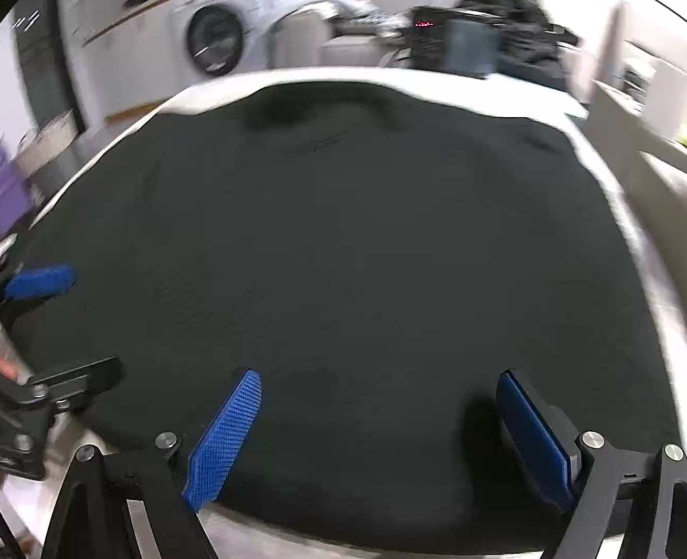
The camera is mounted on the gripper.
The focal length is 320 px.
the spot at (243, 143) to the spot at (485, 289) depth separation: 10cm
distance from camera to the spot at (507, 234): 18cm
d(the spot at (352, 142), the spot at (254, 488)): 24cm
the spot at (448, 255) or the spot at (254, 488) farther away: the spot at (448, 255)
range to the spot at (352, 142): 24cm
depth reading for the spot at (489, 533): 8cm
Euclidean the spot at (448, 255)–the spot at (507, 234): 4cm
